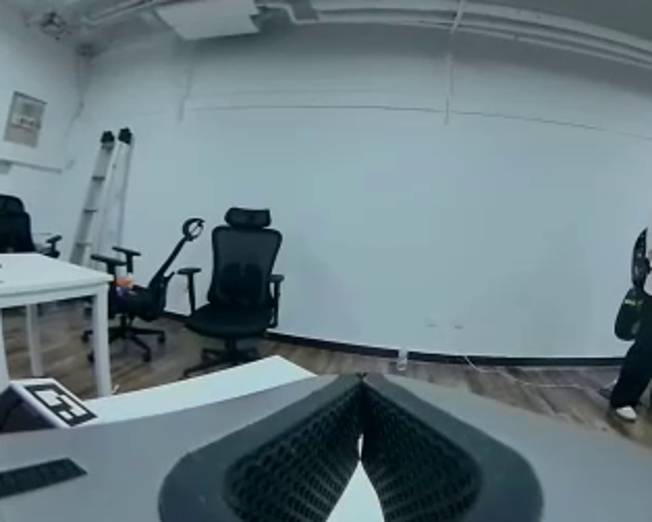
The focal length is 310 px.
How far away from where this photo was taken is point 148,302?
2208 millimetres

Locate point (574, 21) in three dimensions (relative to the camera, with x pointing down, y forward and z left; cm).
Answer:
(-172.4, 148.0, -180.1)

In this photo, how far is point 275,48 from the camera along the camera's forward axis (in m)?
2.597

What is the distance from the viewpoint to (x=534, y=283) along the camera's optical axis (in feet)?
7.410

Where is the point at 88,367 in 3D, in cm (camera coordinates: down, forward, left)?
(74.0, 186.5, 159.6)

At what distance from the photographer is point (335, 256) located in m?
2.610

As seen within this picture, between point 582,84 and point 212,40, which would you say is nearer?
point 582,84

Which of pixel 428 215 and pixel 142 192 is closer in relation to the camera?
pixel 428 215

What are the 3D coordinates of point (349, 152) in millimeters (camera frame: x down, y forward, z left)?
(-898, 2513, -190)

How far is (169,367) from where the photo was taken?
2076mm

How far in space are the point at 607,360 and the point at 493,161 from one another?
6.804ft

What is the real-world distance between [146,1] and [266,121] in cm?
177.7

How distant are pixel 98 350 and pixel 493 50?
11.427 feet

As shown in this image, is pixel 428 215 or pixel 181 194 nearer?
pixel 428 215

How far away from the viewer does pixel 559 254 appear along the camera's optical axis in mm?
2188

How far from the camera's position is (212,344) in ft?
8.455

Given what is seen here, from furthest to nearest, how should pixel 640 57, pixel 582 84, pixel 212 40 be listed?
1. pixel 212 40
2. pixel 582 84
3. pixel 640 57

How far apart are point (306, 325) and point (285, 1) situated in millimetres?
2674

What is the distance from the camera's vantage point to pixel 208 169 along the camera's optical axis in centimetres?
281.4

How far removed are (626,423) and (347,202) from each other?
255.5cm

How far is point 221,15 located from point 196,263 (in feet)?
7.285

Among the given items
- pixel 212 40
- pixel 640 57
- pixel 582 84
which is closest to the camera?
pixel 640 57

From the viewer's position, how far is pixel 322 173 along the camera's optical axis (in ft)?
8.456
